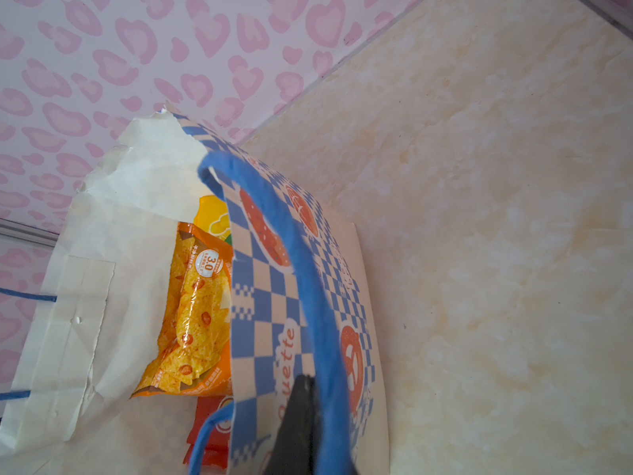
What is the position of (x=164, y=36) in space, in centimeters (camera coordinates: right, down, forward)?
(-25.5, -31.5, 43.6)

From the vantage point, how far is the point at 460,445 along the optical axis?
25.7 centimetres

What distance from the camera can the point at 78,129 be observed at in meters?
0.53

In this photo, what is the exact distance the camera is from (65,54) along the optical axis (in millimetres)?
426

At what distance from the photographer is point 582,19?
317 mm

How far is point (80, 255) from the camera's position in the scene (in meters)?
0.25

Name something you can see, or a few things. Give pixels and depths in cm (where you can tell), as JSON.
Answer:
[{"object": "orange chip packet", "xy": [194, 313], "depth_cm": 17.8}, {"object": "blue cord handle", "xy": [301, 254]}]

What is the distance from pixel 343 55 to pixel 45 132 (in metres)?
0.61

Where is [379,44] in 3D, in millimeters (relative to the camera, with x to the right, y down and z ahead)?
(110, -316, 469)

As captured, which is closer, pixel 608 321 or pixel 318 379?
pixel 318 379

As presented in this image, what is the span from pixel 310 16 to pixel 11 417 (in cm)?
60.3

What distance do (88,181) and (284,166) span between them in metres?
0.32

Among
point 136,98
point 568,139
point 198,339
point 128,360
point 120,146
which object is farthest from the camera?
point 136,98

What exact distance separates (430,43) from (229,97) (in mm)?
377

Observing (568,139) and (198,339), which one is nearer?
(198,339)

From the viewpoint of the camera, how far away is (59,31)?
0.40m

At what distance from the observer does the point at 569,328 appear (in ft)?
0.80

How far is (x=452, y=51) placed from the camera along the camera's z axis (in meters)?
0.39
